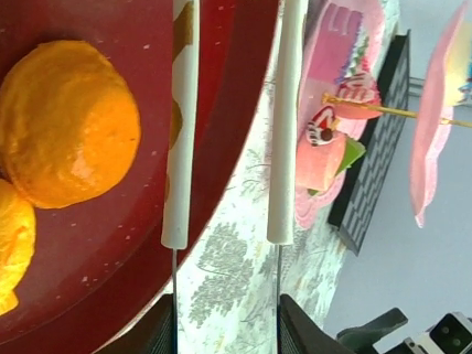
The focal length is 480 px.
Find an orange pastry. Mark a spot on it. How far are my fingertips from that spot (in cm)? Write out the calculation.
Where the fingertips would meet: at (229, 299), depth ≈ 14.9 cm
Orange pastry: at (66, 113), depth ≈ 15.6 cm
Ahead = object depth − fingertip depth = 15.6 − 14.9 = 0.7 cm
Right of the fingertips ≈ -5.4 cm
Down from the fingertips ≈ -6.1 cm
Straight-line distance = √(ahead² + right² + down²) = √(0.7² + (-5.4)² + (-6.1)²) = 8.2 cm
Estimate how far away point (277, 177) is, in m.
0.134
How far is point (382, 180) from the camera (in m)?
0.946
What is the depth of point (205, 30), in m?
0.259
